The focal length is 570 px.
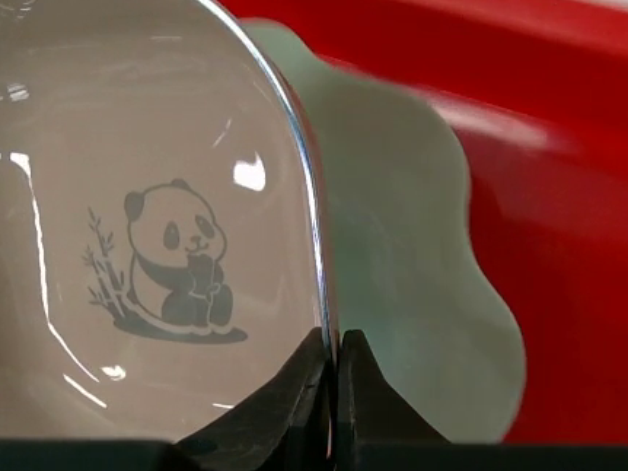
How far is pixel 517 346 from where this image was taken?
16.2cm

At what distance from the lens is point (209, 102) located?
162 mm

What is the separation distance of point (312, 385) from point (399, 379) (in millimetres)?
92

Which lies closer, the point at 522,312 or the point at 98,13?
the point at 98,13

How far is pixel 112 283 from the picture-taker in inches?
7.12

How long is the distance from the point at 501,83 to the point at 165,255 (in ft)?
0.432

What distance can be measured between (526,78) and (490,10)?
37 millimetres

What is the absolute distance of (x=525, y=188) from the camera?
226mm

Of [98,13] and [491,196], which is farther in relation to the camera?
[491,196]

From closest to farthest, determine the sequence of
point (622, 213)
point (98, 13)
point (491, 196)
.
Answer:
point (98, 13)
point (622, 213)
point (491, 196)

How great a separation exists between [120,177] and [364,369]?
10.3cm

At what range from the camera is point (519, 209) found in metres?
0.226

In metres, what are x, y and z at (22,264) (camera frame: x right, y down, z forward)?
(-0.094, 0.010, 0.191)

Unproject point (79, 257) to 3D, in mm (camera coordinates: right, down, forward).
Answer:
(-73, 7, 184)

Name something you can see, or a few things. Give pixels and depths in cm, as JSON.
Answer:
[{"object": "pale green scalloped plate", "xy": [420, 244], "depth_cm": 18.0}]

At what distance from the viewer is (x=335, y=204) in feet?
0.631

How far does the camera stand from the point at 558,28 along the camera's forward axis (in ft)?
0.511

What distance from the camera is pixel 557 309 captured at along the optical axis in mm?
218
